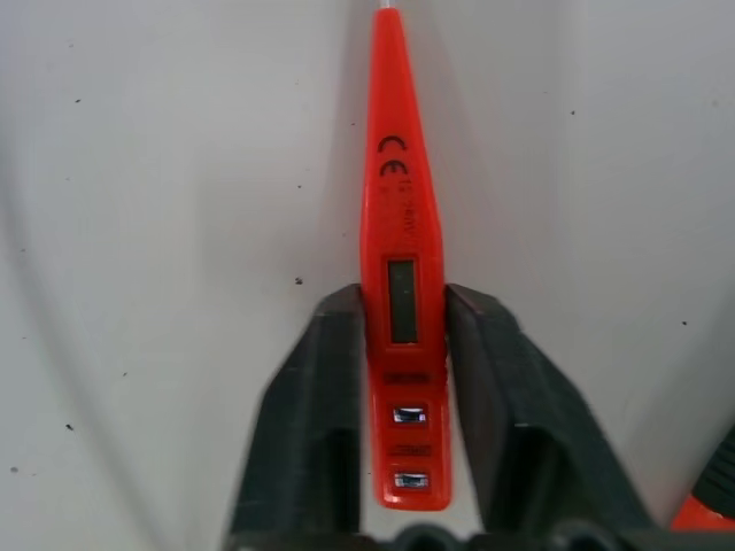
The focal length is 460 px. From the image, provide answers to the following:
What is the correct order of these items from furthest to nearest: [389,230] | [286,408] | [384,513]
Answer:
1. [384,513]
2. [389,230]
3. [286,408]

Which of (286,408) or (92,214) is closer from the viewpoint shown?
(286,408)

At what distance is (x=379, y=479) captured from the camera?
0.101 m

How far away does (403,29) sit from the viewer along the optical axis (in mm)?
89

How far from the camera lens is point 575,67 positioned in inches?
3.69

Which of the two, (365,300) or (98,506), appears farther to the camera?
(98,506)

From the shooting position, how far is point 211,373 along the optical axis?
0.107m

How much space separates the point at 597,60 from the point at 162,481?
0.141 m

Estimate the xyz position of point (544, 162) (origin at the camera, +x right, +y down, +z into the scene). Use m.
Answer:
(0.038, -0.025, 0.096)

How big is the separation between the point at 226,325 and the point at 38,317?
0.154 feet

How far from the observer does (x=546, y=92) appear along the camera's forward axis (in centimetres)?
9.4

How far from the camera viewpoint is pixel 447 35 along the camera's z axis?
92 millimetres

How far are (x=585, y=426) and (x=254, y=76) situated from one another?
8.9 cm

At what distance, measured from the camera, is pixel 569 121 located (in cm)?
9.5

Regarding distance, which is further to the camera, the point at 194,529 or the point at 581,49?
the point at 194,529

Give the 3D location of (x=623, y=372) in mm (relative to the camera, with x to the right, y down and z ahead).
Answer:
(58, 22, 103)

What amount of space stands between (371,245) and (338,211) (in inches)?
0.45

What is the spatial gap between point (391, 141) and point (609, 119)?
48 mm

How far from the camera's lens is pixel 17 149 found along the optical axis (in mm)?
100

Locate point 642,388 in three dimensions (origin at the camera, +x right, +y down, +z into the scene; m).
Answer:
(0.063, 0.025, 0.103)

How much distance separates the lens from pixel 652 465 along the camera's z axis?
0.105 m

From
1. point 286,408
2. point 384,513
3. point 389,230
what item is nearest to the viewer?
point 286,408
